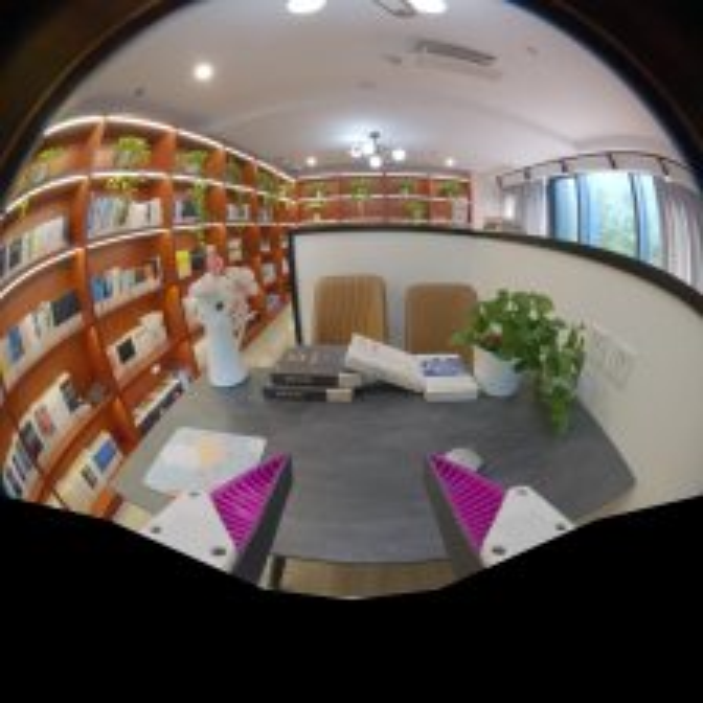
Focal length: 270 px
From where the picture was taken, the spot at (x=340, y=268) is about 161.7 centimeters away.
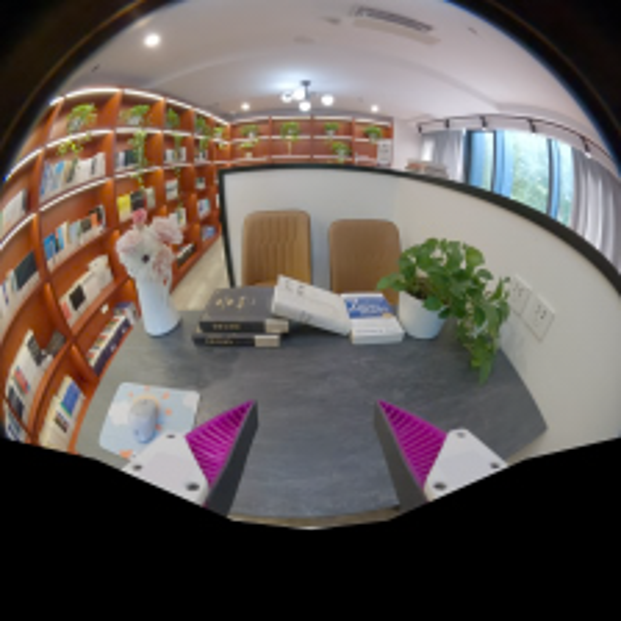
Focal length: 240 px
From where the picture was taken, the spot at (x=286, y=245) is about 140.9 centimeters away.
